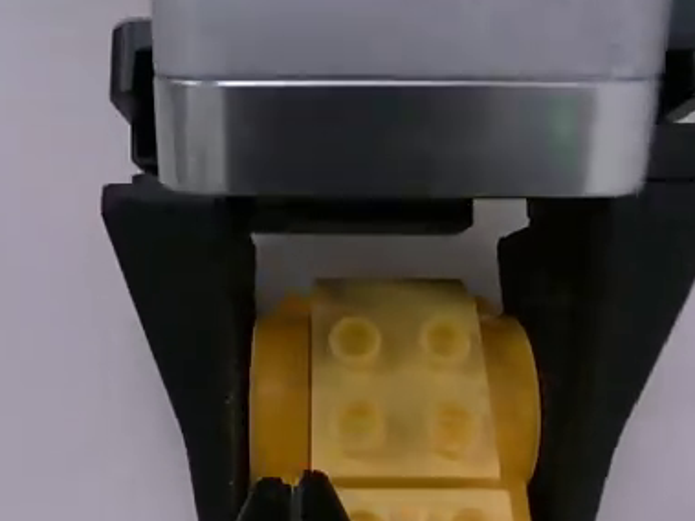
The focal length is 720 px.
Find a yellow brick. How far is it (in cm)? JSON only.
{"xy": [400, 380], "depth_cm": 12.5}
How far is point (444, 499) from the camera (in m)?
0.116
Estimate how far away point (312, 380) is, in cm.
12.5
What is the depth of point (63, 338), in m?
0.180
